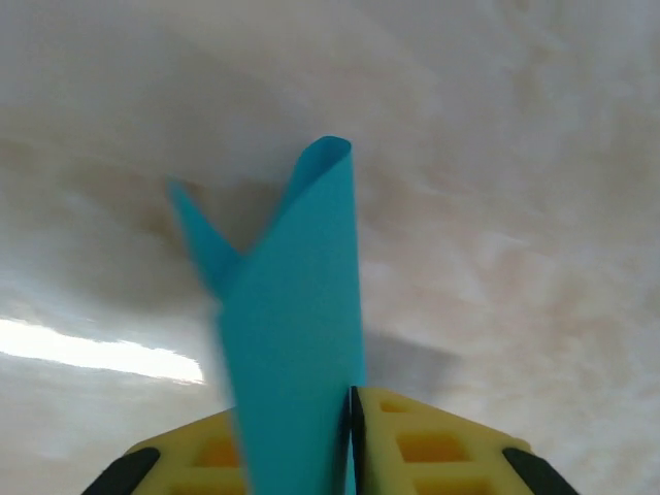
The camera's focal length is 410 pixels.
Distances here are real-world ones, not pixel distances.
direct distance the point at (x=39, y=276)–the point at (x=386, y=102)	10.1cm.
the point at (x=212, y=76) distance from lens	9.7cm.
the point at (x=65, y=218) / the point at (x=251, y=238) distance	4.5cm.
depth at the point at (x=65, y=218)	9.4cm.
distance from the point at (x=585, y=97) to the point at (x=212, y=76)	13.3cm.
the point at (x=386, y=102) observed depth	11.7cm.
camera-to-point at (x=39, y=276) distance	9.6cm.
the point at (x=330, y=71) depth value	10.8cm.
